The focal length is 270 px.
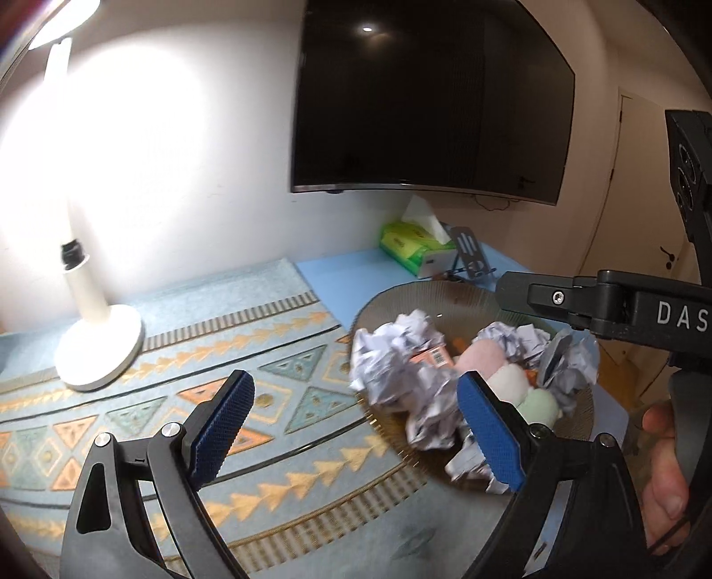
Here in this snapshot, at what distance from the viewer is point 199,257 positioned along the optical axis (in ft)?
1.245

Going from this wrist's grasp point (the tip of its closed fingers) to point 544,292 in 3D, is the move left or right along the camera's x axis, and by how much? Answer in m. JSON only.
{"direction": "right", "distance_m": 0.070}

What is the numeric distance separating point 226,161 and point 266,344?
0.866 ft

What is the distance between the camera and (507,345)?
0.785ft

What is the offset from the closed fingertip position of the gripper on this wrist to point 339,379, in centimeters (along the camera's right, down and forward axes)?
(-1.5, 5.3, 15.5)

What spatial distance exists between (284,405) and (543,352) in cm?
27.5

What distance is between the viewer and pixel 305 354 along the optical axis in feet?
1.020

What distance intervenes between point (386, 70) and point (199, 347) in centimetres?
43.1

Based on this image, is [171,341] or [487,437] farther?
[171,341]

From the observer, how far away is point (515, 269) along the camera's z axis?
411 mm

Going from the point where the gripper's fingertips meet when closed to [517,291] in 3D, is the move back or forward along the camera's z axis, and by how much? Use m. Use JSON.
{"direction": "back", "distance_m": 0.033}

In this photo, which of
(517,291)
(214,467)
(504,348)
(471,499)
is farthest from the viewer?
(504,348)

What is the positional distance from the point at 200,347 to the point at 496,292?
317 millimetres

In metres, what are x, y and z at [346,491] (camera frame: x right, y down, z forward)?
(-0.005, 0.160, 0.184)

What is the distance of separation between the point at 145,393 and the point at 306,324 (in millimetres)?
224

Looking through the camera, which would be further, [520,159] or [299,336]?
[520,159]

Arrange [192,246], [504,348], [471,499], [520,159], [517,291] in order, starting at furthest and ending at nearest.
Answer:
[520,159] → [192,246] → [504,348] → [471,499] → [517,291]

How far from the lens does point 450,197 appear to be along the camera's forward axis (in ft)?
1.960

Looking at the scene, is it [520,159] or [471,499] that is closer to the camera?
[471,499]

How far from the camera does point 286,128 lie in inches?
13.70

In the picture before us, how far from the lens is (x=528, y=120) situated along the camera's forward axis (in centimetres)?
46.3

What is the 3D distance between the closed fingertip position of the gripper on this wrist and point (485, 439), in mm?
72

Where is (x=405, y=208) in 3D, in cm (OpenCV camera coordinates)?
(11.1, -18.8, 54.9)

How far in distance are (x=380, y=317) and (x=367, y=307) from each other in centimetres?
2.2

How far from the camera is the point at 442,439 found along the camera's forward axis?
19.7 cm

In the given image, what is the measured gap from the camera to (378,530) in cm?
15.6

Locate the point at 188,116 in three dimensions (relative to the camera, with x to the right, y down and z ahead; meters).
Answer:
(-0.222, -0.243, 0.258)
